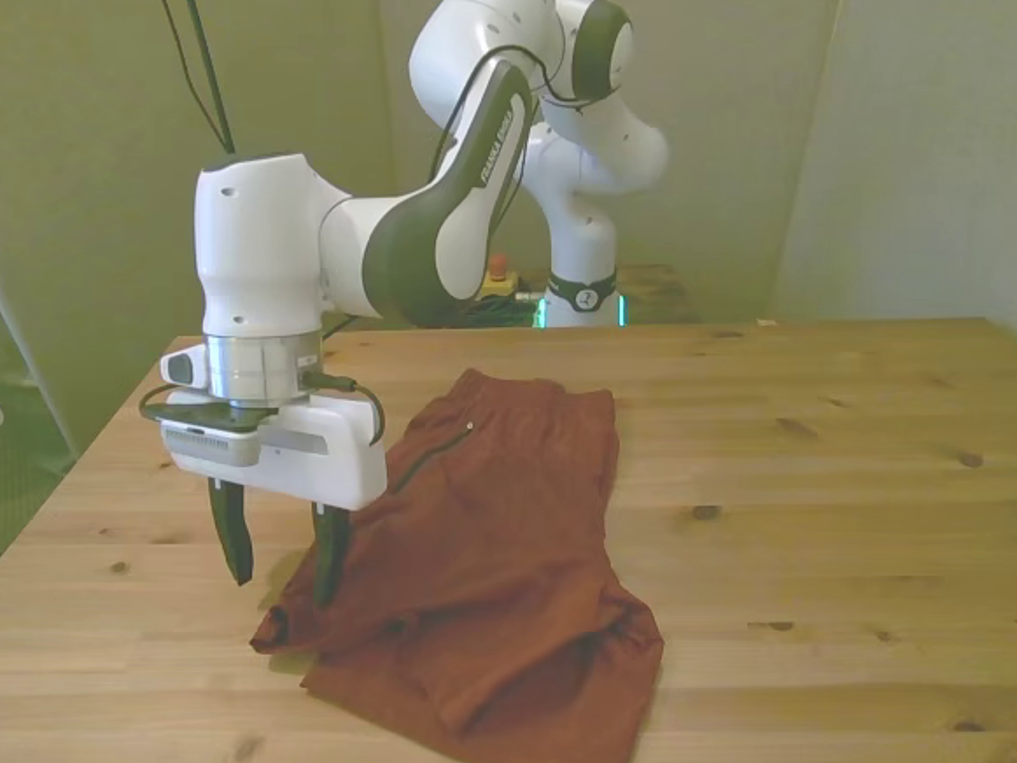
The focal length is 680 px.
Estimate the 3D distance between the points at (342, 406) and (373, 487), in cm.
6.5
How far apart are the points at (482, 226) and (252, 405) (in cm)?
21.9
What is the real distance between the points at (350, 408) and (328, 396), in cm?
2.2
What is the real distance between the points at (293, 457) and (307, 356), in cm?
7.7
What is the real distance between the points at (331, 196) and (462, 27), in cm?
20.6
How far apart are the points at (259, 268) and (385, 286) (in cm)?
8.7
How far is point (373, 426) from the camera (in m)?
0.489
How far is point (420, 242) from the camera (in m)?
0.479
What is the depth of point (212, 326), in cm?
48.5
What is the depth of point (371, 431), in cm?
48.8
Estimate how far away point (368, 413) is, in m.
0.486
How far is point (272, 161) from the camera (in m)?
0.464
